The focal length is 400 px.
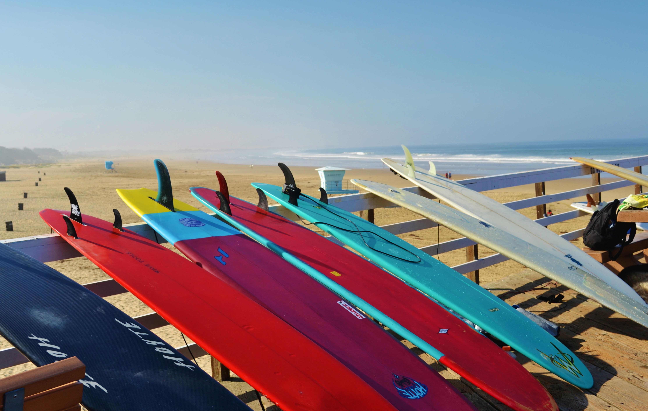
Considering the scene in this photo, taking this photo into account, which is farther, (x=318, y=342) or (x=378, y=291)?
(x=378, y=291)

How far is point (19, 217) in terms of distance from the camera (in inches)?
366

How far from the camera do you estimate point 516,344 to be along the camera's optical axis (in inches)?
74.8

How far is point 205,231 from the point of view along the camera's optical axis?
2236 mm

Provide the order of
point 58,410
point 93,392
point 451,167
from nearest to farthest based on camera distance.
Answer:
point 58,410, point 93,392, point 451,167

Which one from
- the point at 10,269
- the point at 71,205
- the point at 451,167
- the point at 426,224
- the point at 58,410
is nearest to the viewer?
the point at 58,410

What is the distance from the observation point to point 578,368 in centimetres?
193

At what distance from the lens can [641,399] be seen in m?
1.81

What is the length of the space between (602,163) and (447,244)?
2.35 meters

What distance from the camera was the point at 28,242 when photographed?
5.57ft

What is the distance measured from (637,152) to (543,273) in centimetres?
4784

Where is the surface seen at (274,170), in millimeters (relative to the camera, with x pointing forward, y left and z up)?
(30156, 3696, 2600)

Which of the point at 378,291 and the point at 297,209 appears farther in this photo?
the point at 297,209

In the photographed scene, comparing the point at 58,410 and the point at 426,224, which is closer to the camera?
the point at 58,410

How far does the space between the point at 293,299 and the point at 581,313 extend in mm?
2109

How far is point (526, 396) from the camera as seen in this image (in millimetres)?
1636

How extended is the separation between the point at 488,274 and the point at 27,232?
813 centimetres

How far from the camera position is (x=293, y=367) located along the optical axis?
1401 millimetres

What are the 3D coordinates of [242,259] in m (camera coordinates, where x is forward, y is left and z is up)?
(2.09, 0.42, -0.28)

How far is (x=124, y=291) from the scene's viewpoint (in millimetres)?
1848

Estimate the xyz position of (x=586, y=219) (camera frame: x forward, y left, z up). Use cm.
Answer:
(810, -526, -28)

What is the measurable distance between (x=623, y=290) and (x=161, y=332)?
3.57m

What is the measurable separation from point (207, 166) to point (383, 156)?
83.8 ft
